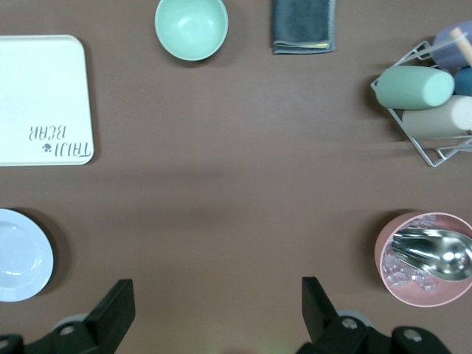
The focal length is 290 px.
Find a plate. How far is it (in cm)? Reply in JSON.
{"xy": [26, 259], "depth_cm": 65.6}
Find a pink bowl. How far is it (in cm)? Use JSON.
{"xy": [408, 293], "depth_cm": 59.5}
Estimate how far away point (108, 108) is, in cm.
60.7
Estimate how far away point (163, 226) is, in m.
0.647
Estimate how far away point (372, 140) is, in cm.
60.6
